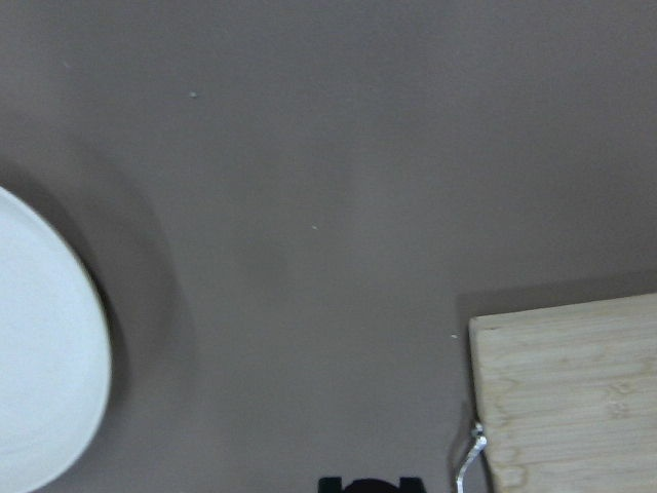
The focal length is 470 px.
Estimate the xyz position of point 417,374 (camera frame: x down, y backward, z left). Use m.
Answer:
(0.075, -0.276, -0.051)

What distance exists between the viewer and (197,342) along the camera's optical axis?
27.9 cm

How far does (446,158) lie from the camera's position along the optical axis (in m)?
0.25

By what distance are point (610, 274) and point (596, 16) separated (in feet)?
0.43

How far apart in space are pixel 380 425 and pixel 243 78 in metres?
0.21

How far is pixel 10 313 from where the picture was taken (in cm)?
27.2

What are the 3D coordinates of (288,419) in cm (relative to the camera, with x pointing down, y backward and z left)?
(10.6, -28.8, 2.5)

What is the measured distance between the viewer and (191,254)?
10.49 inches

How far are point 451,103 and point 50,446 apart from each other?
301mm

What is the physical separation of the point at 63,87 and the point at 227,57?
8.9cm

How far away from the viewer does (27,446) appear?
0.29 metres

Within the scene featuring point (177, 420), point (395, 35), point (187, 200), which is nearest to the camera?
point (395, 35)

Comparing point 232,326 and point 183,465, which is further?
point 183,465

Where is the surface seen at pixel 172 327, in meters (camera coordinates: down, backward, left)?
(0.048, -0.277, 0.092)

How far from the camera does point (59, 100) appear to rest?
0.25 m

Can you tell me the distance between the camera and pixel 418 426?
28.3 centimetres

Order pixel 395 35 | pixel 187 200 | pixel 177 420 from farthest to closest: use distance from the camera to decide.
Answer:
pixel 177 420 > pixel 187 200 > pixel 395 35

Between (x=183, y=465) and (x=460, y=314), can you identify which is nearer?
(x=460, y=314)

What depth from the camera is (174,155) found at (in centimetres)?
25.5

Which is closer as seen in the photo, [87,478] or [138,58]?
[138,58]

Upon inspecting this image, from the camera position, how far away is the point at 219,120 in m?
0.25

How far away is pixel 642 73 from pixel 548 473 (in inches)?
8.62

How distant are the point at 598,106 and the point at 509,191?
0.196 ft
